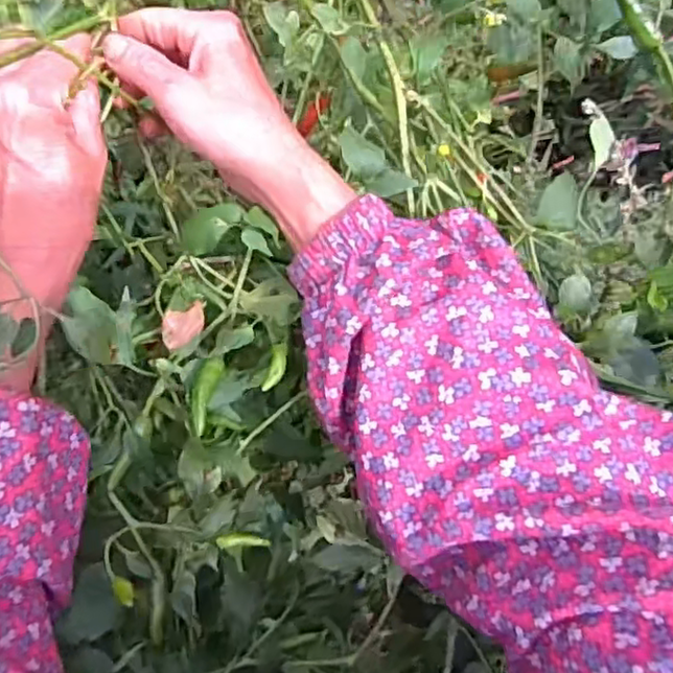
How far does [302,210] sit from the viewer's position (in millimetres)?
330

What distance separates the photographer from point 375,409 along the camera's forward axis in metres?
0.323

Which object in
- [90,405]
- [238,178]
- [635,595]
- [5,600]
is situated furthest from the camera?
[90,405]

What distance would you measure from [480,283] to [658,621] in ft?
0.490

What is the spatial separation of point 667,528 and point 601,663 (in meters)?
0.051

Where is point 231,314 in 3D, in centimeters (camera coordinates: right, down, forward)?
(-5.7, -1.3, 37.9)

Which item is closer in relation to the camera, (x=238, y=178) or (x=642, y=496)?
(x=642, y=496)

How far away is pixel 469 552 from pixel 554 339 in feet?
0.339

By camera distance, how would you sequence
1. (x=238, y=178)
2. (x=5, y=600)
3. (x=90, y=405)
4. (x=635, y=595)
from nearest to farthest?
(x=635, y=595) → (x=5, y=600) → (x=238, y=178) → (x=90, y=405)

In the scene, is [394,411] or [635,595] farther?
[394,411]

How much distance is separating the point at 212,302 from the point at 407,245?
4.59 inches

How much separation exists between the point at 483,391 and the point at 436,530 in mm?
61

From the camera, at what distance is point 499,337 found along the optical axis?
31.2 centimetres

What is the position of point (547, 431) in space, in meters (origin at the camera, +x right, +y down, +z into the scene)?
(0.089, 0.039, 0.299)

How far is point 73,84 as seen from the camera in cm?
30.3

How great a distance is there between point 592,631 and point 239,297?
23.1 cm

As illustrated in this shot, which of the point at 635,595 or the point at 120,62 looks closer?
the point at 635,595

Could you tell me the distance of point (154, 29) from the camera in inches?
13.48

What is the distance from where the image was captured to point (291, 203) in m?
0.330

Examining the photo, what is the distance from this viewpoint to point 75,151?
310 millimetres

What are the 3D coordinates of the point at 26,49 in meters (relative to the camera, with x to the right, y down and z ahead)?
(-0.135, -0.125, 0.300)

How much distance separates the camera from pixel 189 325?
366mm

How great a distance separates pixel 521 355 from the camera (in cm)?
30.7
